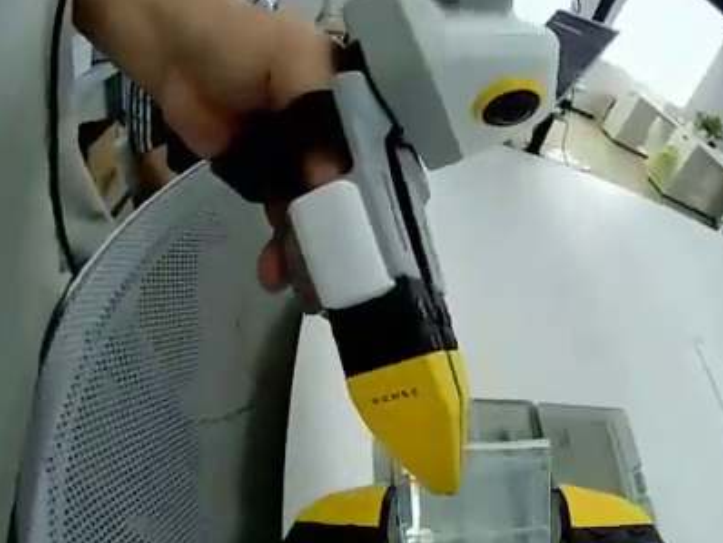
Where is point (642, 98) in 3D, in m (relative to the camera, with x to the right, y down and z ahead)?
(3.115, -2.227, 3.328)

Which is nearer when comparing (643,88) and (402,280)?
(402,280)

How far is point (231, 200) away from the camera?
293mm

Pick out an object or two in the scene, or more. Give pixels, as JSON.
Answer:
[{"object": "clear plastic divider", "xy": [476, 534]}]

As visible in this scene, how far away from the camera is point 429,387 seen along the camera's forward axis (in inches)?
3.70

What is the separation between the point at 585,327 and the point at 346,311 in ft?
1.384

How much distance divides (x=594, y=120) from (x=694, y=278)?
15.494ft

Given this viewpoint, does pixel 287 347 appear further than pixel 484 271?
No

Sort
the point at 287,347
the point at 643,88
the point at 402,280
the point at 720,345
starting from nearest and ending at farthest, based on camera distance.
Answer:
the point at 402,280 → the point at 287,347 → the point at 720,345 → the point at 643,88

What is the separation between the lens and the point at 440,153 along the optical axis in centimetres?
15.3

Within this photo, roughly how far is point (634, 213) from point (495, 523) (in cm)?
84.9

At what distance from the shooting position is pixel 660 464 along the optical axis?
10.94 inches

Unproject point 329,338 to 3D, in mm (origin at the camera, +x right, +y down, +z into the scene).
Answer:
(-31, 62, 355)

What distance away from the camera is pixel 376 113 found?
0.377 ft

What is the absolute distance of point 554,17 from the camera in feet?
2.666

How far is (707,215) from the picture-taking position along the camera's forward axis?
299.4cm

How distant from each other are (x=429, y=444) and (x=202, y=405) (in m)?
0.213

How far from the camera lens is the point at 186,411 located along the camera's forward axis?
0.237 meters
